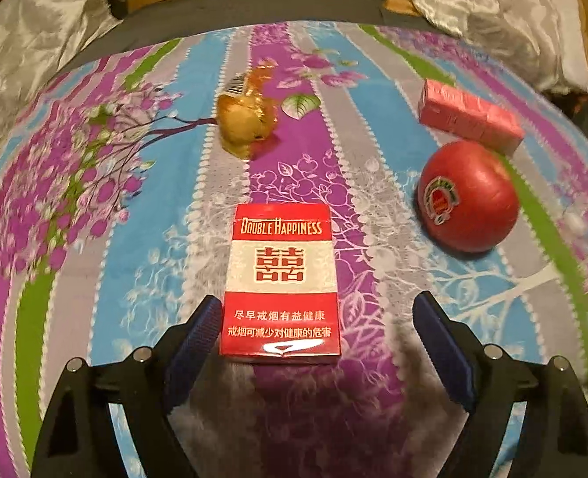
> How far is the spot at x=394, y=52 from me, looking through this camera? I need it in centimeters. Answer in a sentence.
The z-distance from the camera to the spot at x=394, y=52 is 38.8 centimeters.
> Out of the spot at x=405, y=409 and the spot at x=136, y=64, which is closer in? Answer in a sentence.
Between the spot at x=136, y=64 and the spot at x=405, y=409, the nearer to the camera turns out to be the spot at x=405, y=409.
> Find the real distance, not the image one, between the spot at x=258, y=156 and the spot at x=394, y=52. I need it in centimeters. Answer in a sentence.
distance from the spot at x=258, y=156 to the spot at x=394, y=52 is roughly 38.8 centimeters
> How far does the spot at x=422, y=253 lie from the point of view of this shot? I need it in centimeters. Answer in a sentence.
The distance between the lens and the spot at x=422, y=253 is 16.8 centimeters.
